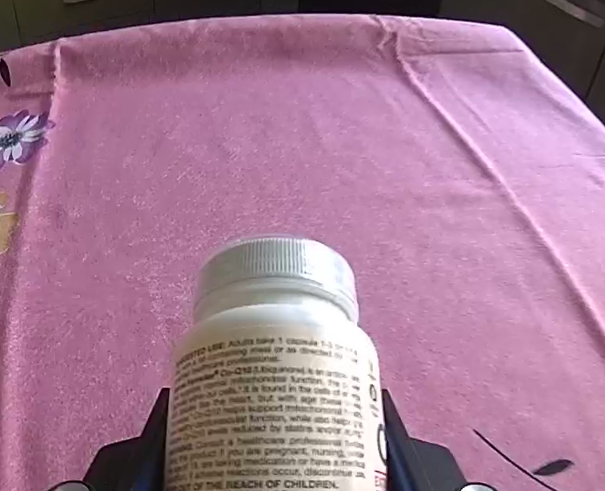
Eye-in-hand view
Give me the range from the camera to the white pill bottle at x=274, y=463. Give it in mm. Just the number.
74
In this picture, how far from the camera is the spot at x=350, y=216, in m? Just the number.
0.243
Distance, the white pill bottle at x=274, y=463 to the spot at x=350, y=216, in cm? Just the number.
17.8
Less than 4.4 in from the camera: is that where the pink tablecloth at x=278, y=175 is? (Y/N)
N
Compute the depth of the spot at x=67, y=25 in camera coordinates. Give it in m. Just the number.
1.342
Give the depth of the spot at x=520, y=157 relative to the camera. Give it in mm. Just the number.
299
